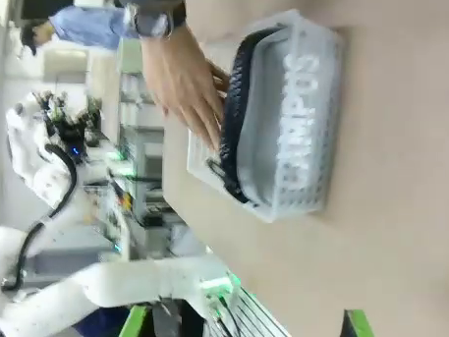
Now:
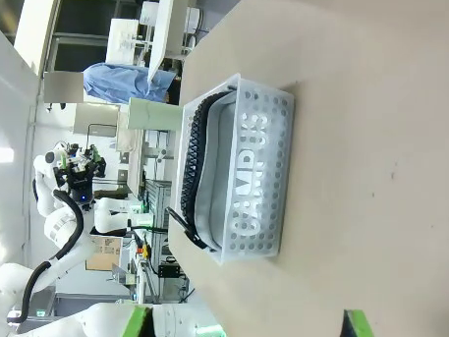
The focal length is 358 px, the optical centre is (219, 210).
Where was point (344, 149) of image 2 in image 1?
[414, 100]
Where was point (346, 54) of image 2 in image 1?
out of view
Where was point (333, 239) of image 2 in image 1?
[397, 195]
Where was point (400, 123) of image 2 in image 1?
out of view
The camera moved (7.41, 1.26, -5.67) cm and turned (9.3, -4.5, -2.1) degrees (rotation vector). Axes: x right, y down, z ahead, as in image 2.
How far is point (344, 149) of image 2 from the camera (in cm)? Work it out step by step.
Match in image 1: (414, 100)
Lens distortion: too large to triangulate
Depth by eye ~ 32.1 cm
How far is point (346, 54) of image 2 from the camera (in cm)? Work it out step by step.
Match in image 1: out of view, so can't triangulate
Depth by eye ~ 30.9 cm
